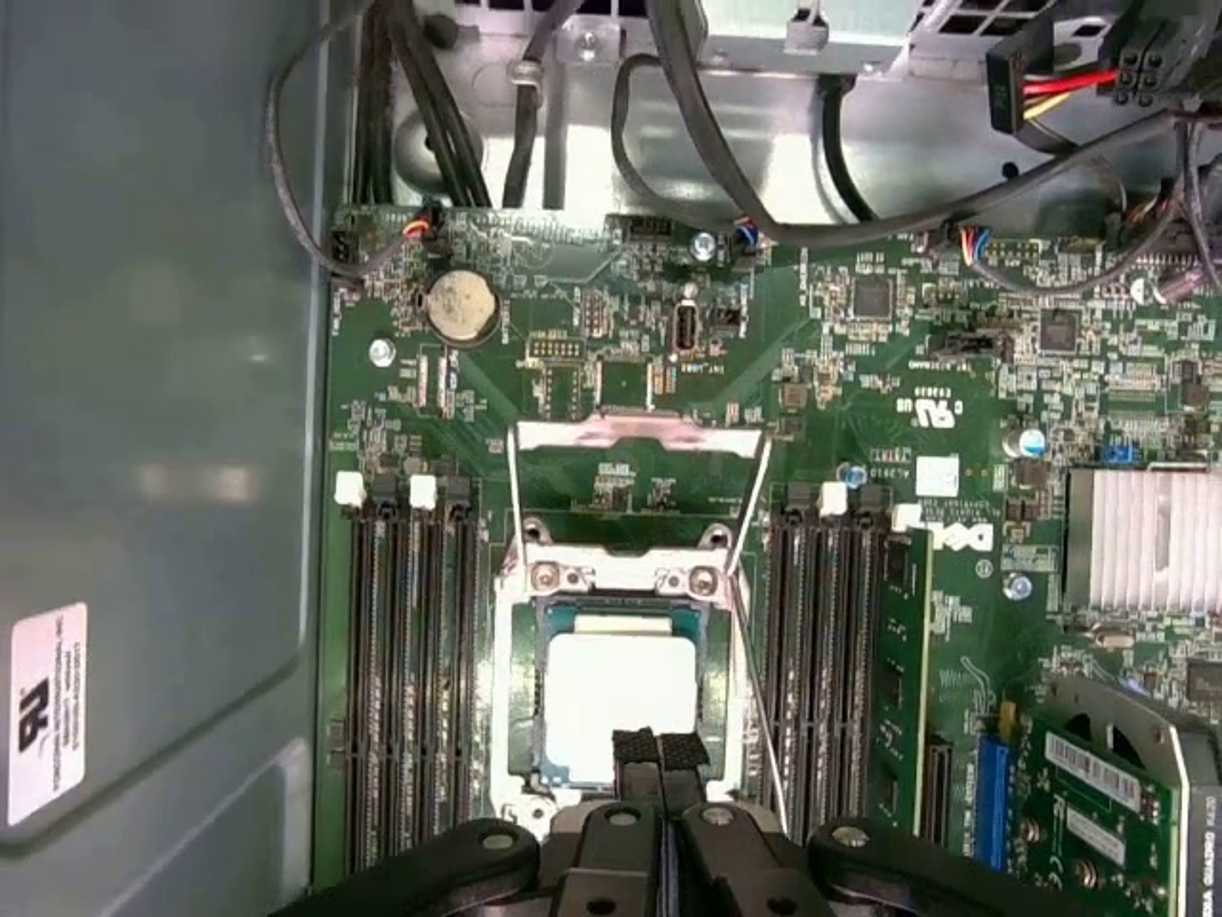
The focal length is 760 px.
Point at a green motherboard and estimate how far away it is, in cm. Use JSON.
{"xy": [871, 381], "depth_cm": 22.8}
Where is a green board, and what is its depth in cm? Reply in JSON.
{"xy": [816, 352], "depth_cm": 22.8}
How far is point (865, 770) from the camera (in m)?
0.227
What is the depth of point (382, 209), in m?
0.225
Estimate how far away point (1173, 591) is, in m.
0.223
